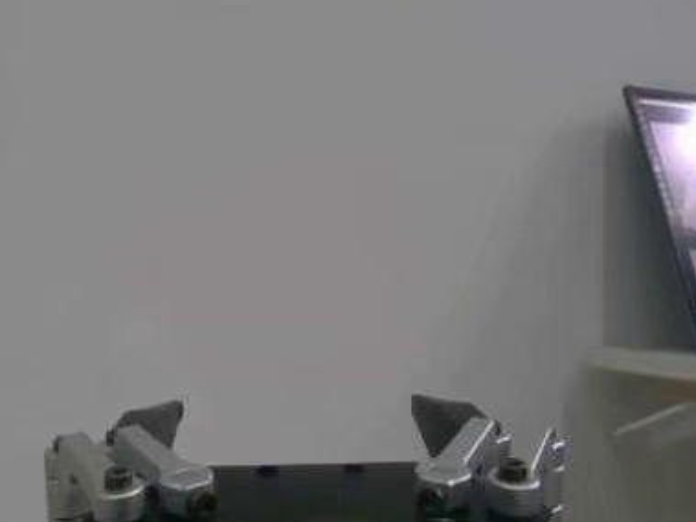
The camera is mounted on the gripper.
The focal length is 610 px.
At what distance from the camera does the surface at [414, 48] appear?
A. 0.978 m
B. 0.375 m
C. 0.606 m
C
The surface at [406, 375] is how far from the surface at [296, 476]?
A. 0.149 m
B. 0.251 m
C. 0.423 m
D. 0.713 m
C
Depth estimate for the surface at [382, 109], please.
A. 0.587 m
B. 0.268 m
A
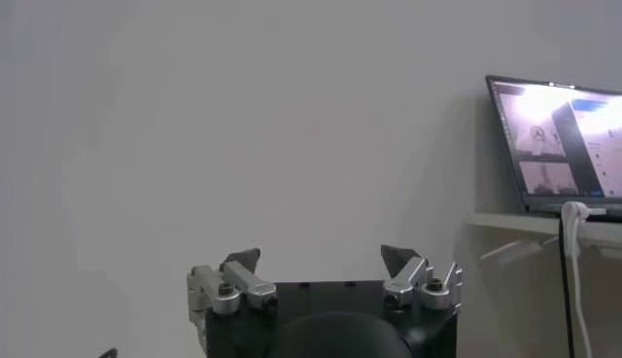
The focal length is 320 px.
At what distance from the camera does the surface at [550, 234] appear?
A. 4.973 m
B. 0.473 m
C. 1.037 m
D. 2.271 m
B
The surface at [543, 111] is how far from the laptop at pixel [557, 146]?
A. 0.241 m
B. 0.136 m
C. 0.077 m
C
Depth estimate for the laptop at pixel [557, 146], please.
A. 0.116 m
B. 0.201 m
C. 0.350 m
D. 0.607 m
D
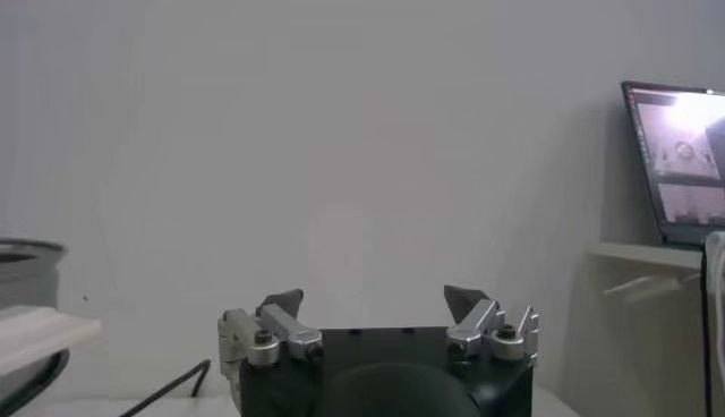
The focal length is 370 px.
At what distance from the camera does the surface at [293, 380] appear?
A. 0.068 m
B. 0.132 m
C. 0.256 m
B
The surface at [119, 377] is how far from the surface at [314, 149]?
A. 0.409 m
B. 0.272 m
A
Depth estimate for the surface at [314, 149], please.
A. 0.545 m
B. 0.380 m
A
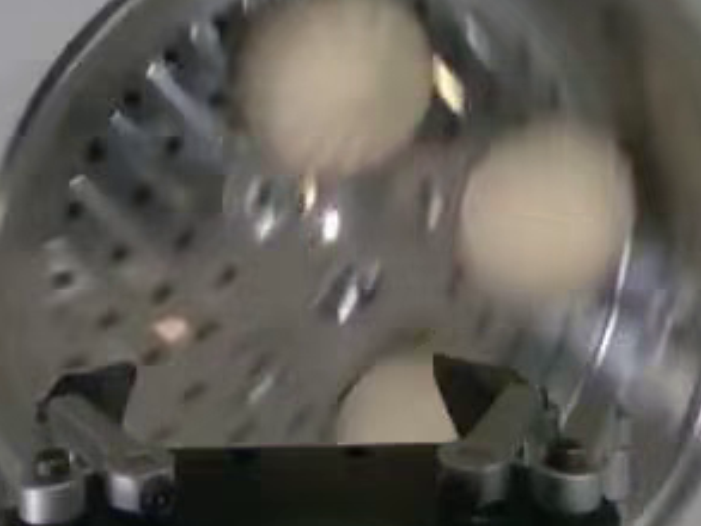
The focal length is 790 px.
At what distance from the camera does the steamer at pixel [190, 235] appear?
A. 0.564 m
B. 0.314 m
B
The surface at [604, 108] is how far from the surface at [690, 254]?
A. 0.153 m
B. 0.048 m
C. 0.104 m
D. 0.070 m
D
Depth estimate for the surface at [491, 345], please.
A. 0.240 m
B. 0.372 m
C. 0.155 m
B
